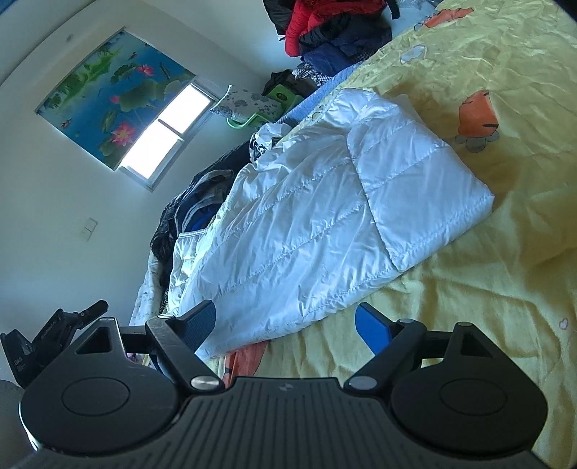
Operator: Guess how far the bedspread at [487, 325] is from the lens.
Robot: 11.5 centimeters
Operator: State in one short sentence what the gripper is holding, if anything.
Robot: The gripper isn't holding anything.
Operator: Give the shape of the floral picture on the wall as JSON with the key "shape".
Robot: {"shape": "rectangular"}
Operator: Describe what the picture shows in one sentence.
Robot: A tilted view of a bed with a patterned yellow cover and a pale quilted item lying on it, with piles of clothes behind, a floral picture and a bright window on the wall, and black gripper parts along the bottom.
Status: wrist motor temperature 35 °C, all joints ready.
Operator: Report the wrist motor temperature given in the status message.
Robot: 35 °C
